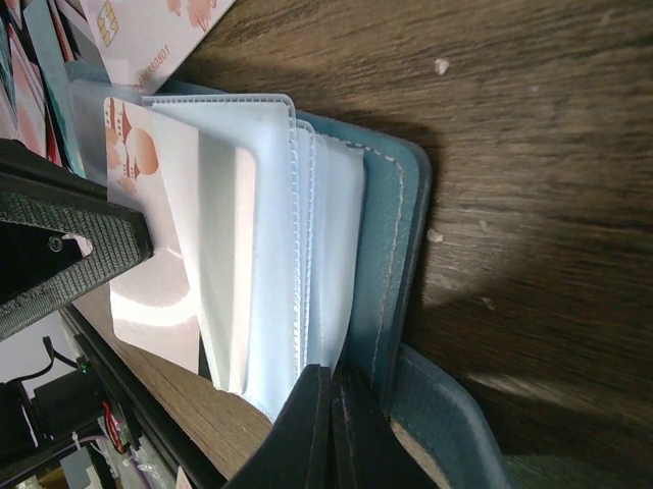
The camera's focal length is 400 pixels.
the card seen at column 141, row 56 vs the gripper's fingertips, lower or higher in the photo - Higher.
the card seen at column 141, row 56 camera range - 115 millimeters.
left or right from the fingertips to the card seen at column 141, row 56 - Left.
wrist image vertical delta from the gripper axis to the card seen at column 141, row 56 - 73 millimeters up.
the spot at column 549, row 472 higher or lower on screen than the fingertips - Lower.
